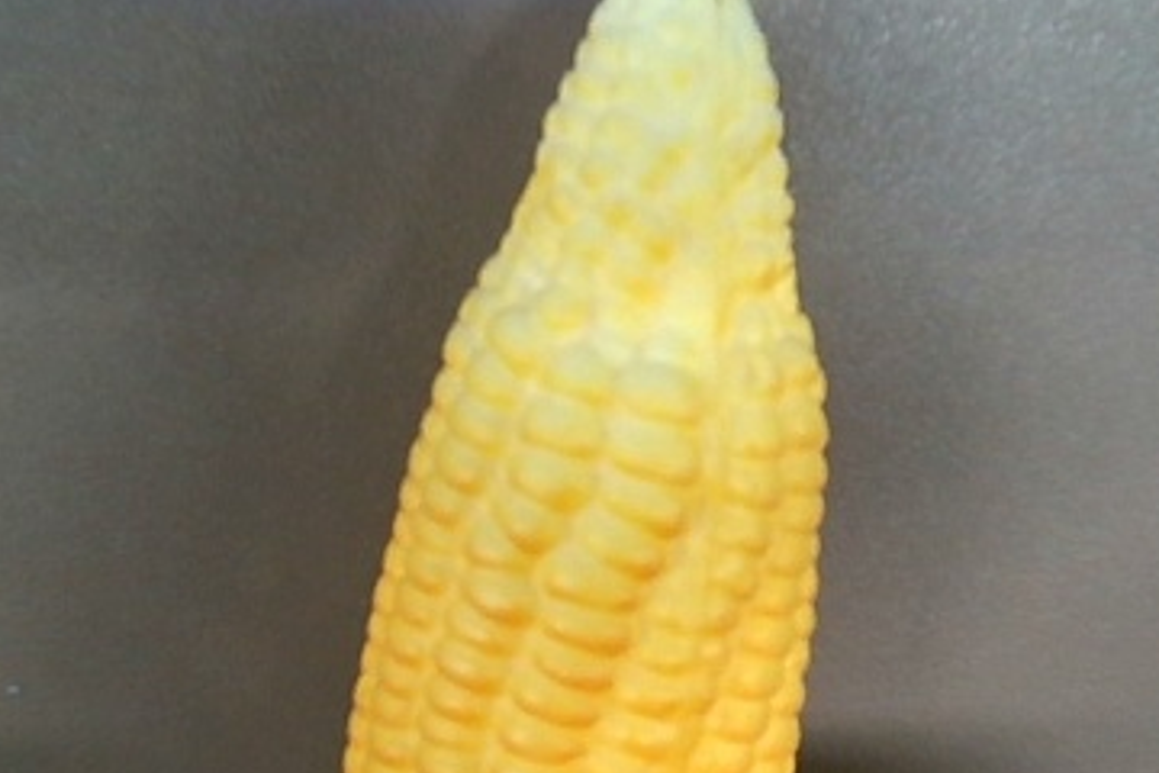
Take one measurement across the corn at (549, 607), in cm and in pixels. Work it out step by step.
True span ≈ 3.9 cm
Endpoints: (378, 581), (811, 649)
Span in the image = sqrt((811 - 378)^2 + (649 - 581)^2) = 438 px
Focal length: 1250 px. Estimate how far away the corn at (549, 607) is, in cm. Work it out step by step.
Distance from the camera = focal length * true span / span in the image = 1250 * 3.9 / 438 = 11.1 cm
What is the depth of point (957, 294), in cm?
13.5
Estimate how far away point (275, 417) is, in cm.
14.0
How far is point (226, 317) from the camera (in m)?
0.136
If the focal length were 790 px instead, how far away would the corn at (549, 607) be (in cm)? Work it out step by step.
Distance from the camera = focal length * true span / span in the image = 790 * 3.9 / 438 = 7.0 cm
